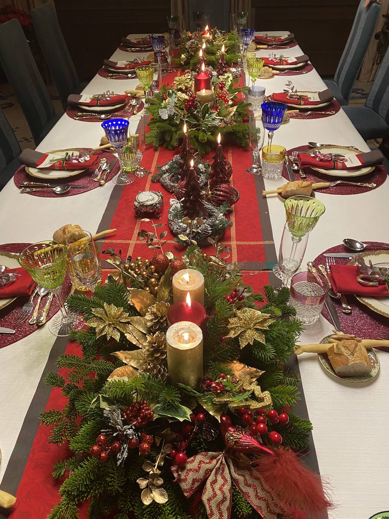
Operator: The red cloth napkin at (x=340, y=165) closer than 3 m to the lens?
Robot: yes
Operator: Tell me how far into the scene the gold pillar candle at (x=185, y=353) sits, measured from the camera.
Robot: 1.01 m
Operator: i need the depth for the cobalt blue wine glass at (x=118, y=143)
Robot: 1.81 m
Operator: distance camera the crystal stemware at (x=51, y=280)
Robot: 1.27 m
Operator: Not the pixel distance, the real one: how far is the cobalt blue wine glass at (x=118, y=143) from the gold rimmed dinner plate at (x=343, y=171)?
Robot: 0.72 m
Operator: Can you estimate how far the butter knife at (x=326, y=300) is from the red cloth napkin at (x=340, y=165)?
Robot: 0.61 m
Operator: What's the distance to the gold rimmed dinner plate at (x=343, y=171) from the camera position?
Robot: 1.80 m
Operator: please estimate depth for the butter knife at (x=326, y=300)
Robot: 1.35 m
